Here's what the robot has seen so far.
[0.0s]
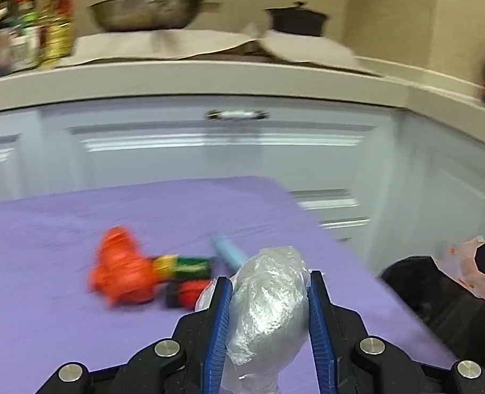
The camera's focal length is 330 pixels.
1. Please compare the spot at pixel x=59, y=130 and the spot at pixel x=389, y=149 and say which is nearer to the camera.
The spot at pixel x=59, y=130
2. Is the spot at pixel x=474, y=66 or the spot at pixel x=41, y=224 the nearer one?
The spot at pixel x=41, y=224
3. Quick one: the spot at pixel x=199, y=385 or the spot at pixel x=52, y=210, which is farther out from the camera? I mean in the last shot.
The spot at pixel x=52, y=210
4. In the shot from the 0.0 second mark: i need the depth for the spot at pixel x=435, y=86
About 74.4 centimeters
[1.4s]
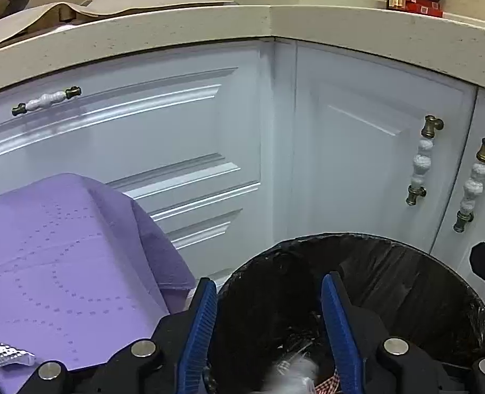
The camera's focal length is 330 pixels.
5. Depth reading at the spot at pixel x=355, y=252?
About 35.0 centimeters
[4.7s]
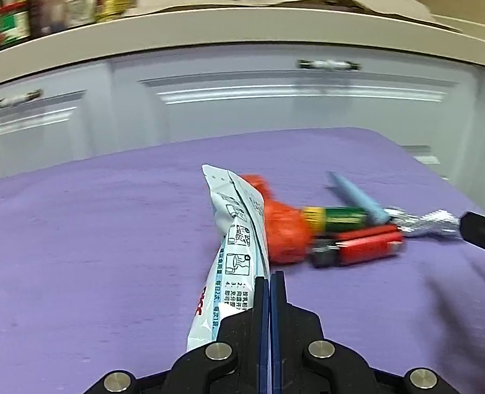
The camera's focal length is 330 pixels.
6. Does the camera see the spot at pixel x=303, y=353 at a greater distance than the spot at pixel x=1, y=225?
No
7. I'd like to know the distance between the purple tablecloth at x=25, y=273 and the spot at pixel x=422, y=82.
About 73.0 centimeters
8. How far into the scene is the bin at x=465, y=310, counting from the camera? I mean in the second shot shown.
About 25.3 centimeters
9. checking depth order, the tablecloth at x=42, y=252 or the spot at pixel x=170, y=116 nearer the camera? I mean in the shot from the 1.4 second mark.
The tablecloth at x=42, y=252
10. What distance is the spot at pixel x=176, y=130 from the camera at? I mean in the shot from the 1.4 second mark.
About 56.6 centimeters
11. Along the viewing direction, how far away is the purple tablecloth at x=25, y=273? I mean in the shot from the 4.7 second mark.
About 22.5 centimeters
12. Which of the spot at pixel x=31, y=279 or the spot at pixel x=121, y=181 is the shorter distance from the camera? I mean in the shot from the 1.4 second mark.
The spot at pixel x=31, y=279
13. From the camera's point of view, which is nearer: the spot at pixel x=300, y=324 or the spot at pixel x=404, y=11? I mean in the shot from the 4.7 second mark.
The spot at pixel x=300, y=324
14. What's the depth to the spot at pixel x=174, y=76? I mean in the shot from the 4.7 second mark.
About 53.2 centimeters
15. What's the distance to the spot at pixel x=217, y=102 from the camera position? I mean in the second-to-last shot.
About 57.6 centimeters
